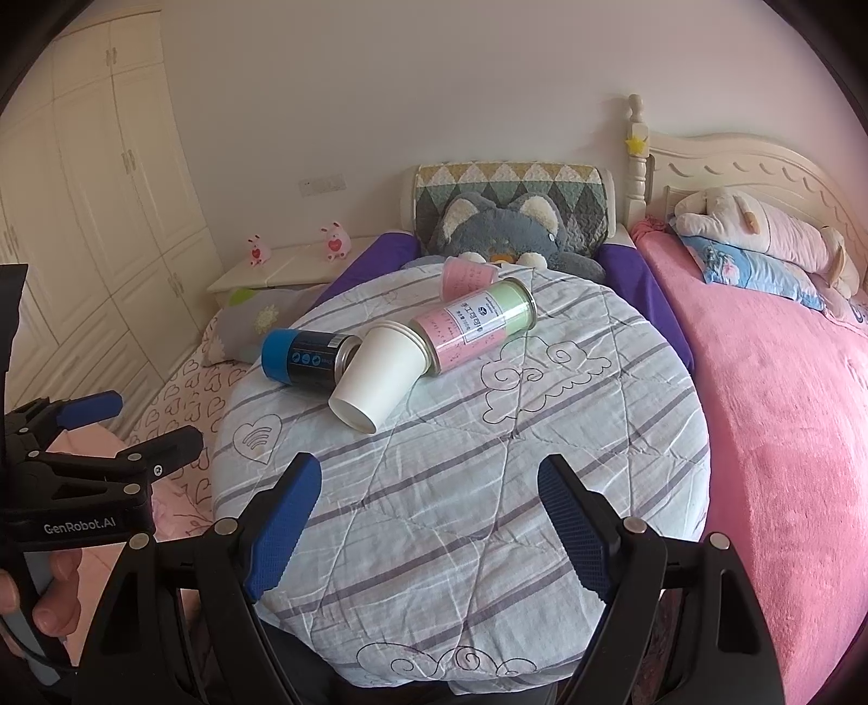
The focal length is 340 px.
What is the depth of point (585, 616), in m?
0.162
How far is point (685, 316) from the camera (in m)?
0.612
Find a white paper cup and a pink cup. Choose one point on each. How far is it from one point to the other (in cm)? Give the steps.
White paper cup: pixel (393, 356), depth: about 31.1 cm
Pink cup: pixel (462, 277), depth: about 42.4 cm
Difference across the image: about 13.3 cm
Depth difference = 42.4 - 31.1 = 11.3 cm
Total distance = sqrt(difference across the image^2 + depth difference^2) = sqrt(13.3^2 + 11.3^2) = 17.5 cm
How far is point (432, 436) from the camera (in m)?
0.304
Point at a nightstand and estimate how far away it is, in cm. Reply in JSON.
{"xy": [297, 265], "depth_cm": 137.8}
